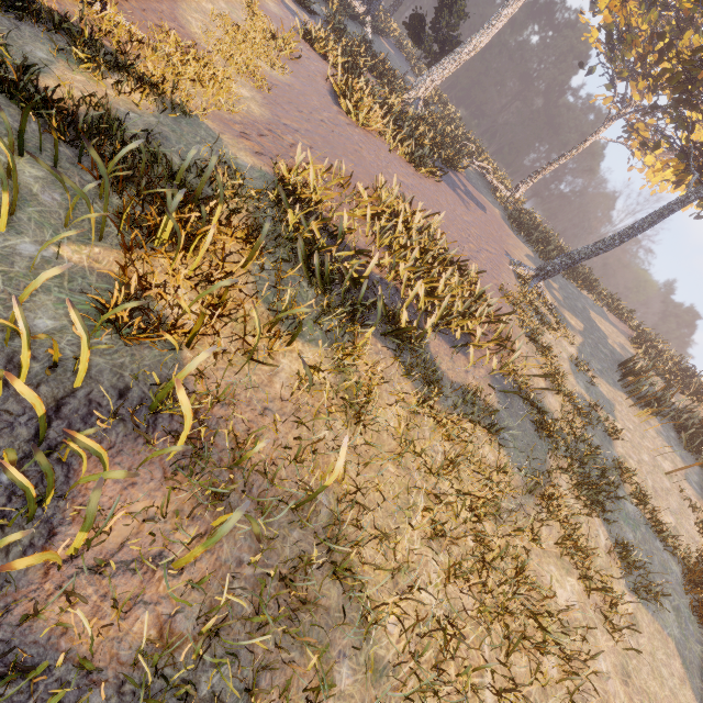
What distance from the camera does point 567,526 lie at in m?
6.55

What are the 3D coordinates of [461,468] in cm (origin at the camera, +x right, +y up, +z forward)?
(186, -197, 592)

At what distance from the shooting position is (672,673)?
19.7 ft

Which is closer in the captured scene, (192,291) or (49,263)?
(49,263)

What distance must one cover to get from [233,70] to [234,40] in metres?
3.75

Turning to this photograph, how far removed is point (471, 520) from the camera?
5332 mm

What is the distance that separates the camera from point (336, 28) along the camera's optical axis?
23297 millimetres

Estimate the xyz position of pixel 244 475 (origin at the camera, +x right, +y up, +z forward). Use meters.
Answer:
(-1.05, -1.21, 3.46)

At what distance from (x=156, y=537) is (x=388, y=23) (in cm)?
5387

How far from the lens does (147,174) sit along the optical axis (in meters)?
4.84

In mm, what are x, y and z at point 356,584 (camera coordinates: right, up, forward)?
(50, -2348, 3535)

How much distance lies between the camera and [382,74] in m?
24.6

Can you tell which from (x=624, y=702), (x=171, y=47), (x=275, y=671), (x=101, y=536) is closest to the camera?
(x=101, y=536)

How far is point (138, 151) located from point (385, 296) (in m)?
4.94

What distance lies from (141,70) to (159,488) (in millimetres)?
8025

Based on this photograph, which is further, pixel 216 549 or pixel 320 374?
pixel 320 374

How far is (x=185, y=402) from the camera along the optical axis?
8.96 feet

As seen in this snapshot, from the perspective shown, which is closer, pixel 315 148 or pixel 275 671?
pixel 275 671

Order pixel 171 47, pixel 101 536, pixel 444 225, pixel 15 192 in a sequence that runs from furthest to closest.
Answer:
1. pixel 444 225
2. pixel 171 47
3. pixel 15 192
4. pixel 101 536

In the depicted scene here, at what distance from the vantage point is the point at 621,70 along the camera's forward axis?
71.0 ft

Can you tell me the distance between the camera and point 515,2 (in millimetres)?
23688

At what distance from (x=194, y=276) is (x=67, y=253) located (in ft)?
4.09

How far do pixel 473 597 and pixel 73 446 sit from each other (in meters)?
4.43
